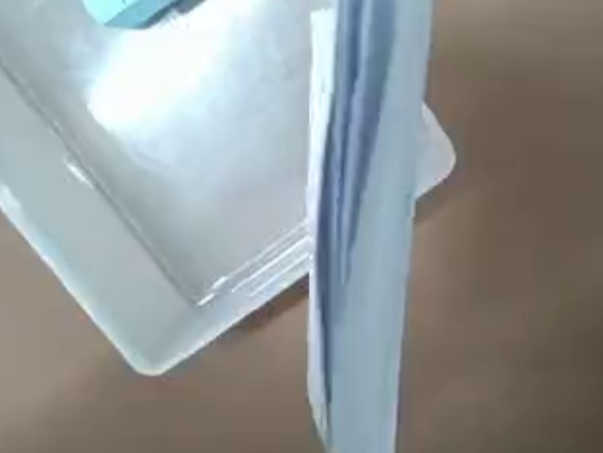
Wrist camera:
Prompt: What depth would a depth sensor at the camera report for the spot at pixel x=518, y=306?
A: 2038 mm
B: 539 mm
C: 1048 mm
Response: B

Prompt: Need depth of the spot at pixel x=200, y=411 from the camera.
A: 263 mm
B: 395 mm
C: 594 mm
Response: C

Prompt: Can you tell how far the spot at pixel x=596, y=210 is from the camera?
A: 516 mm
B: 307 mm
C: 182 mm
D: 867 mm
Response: A

